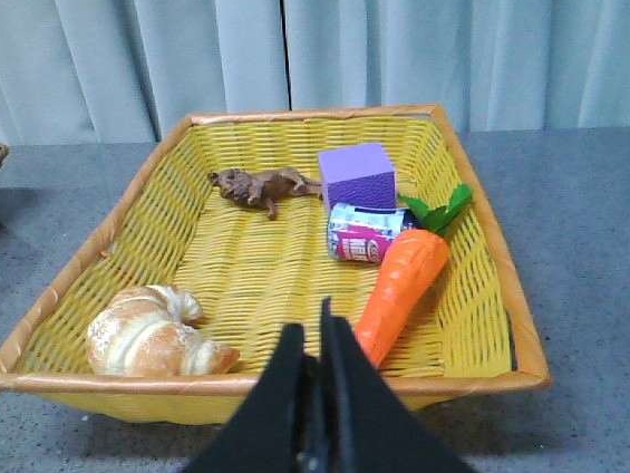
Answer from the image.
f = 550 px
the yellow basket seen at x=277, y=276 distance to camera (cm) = 45
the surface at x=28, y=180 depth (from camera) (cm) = 68
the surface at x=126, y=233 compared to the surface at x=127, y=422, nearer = surface at x=127, y=422
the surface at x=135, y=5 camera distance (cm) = 68
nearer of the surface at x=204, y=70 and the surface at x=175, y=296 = surface at x=175, y=296
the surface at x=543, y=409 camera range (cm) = 33
